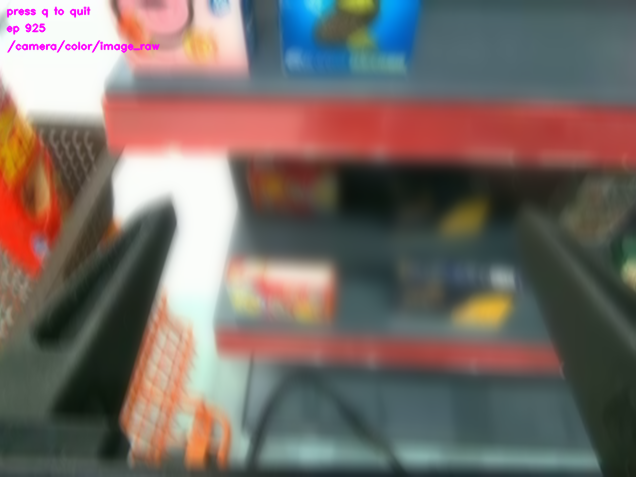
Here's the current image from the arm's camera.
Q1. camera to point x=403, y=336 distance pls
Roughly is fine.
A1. 607mm

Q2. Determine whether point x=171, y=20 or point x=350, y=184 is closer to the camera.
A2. point x=171, y=20

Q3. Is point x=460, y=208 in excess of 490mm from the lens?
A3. yes

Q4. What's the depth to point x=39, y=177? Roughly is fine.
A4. 300mm

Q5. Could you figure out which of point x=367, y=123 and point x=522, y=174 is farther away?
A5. point x=522, y=174

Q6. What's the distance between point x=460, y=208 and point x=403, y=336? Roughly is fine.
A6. 221mm

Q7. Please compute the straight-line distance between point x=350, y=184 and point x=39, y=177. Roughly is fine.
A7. 493mm

